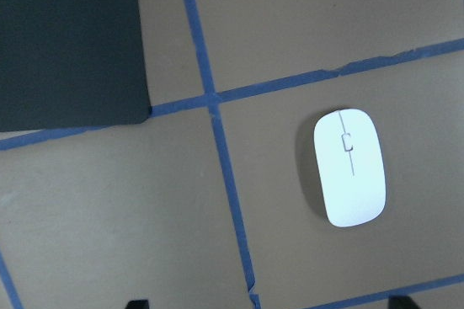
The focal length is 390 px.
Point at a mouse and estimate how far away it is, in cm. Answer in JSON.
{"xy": [347, 143], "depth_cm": 34.8}
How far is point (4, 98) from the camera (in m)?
0.343
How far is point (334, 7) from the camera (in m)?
0.338
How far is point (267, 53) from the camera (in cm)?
34.5
